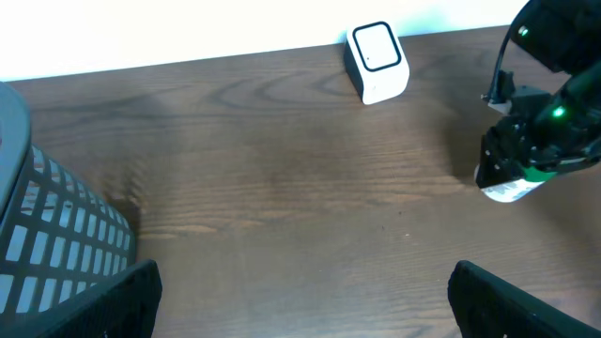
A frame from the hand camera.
Measured from the camera, the white barcode scanner at (377,65) is 52.3 centimeters away.
Edge to edge, the white barcode scanner at (377,65) spans 10.0 centimeters.
Between the basket at (68,242) and the white barcode scanner at (377,65), the distance is 49.1 centimeters.
